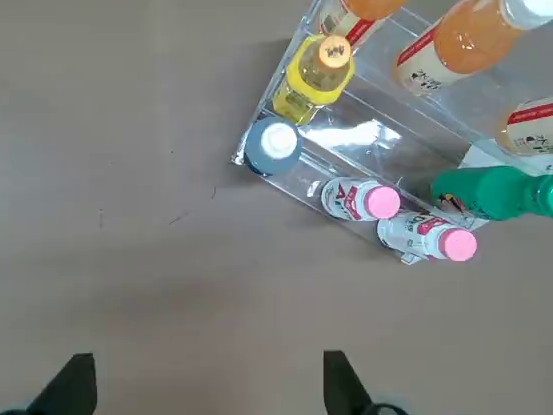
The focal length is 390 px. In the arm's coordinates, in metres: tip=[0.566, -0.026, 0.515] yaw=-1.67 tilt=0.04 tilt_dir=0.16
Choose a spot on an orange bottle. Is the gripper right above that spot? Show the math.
Orange bottle: at (476, 34)
Going straight down, the gripper lands at: (233, 228)
Error right in the image ≈ 0.201 m
Error up in the image ≈ 0.190 m
Image right, in the arm's axes = (cos(yaw), sin(yaw)) = (cos(-1.67), sin(-1.67)) = (-0.099, -0.995)
Image up, in the arm's axes = (-sin(yaw), cos(yaw)) = (0.995, -0.099)
Move = error right × image right + error up × image up = 0.201 × (-0.099, -0.995) + 0.190 × (0.995, -0.099) = (0.169, -0.219) m
New position = tip + move = (0.566, -0.026) + (0.169, -0.219) = (0.735, -0.245) m
Distance to move = √(0.169² + (-0.219)²) = 0.277 m
Lined up (within 0.02 m)? 0.277 ≥ 0.02, so no
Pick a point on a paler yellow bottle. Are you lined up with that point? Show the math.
Paler yellow bottle: at (320, 67)
Going straight down, the gripper lands at: (233, 228)
Error right in the image ≈ 0.083 m
Error up in the image ≈ 0.175 m
Image right, in the arm's axes = (cos(yaw), sin(yaw)) = (cos(-1.67), sin(-1.67)) = (-0.099, -0.995)
Image up, in the arm's axes = (-sin(yaw), cos(yaw)) = (0.995, -0.099)
Move = error right × image right + error up × image up = 0.083 × (-0.099, -0.995) + 0.175 × (0.995, -0.099) = (0.166, -0.100) m
New position = tip + move = (0.566, -0.026) + (0.166, -0.100) = (0.732, -0.126) m
Distance to move = √(0.166² + (-0.100)²) = 0.194 m
Lined up (within 0.02 m)? 0.194 ≥ 0.02, so no
